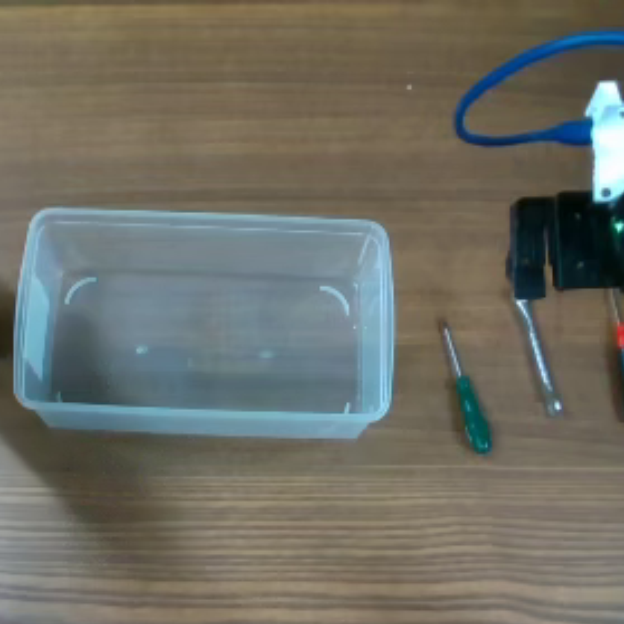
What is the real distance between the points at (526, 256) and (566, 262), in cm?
2.9
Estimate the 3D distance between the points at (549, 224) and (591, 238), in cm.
3.1
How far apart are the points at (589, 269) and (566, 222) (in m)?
0.03
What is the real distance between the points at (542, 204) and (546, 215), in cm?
0.8
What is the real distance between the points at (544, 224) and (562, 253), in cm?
3.2
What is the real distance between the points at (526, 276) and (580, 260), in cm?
3.8
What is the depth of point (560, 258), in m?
0.68
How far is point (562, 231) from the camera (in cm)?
67.6
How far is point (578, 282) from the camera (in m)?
0.68
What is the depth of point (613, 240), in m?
0.65
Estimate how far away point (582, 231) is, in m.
0.68
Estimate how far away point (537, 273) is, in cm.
70.1
